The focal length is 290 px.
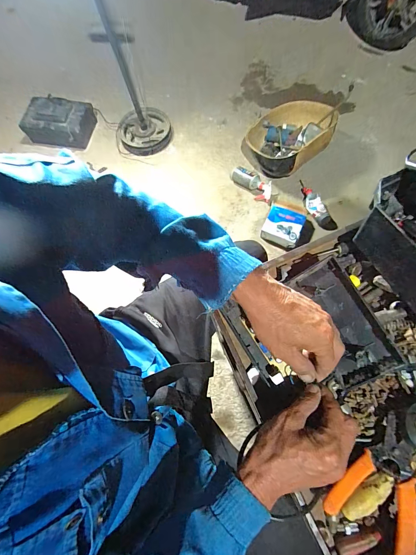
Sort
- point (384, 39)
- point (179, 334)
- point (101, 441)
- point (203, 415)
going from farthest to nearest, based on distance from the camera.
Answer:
point (384, 39), point (179, 334), point (203, 415), point (101, 441)

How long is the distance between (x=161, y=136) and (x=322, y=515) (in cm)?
157.5

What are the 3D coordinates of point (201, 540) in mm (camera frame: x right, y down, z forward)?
(-6, 255, 254)

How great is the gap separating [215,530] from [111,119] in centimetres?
173.0

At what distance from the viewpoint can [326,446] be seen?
26.7 cm

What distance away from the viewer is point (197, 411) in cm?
51.9

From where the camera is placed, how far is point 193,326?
58.4cm

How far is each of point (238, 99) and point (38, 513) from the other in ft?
6.071

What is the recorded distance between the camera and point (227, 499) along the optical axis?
27.0 cm

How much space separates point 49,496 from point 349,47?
217.2 centimetres

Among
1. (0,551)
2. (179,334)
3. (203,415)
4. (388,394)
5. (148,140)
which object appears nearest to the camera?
(0,551)

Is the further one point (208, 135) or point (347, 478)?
point (208, 135)

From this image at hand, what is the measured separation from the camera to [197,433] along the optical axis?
489mm

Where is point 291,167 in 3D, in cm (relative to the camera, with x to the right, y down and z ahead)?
(36.2, -46.6, 128.3)

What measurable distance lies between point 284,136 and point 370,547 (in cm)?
149.3

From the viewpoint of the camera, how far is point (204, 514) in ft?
0.890

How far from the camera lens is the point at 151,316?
1.895 feet

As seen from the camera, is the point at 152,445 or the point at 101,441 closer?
the point at 101,441

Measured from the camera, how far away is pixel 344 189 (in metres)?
1.338

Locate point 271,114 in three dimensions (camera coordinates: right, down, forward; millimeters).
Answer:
(297, -746, 1413)

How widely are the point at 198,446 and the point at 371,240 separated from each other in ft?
1.417

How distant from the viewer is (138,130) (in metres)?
1.495
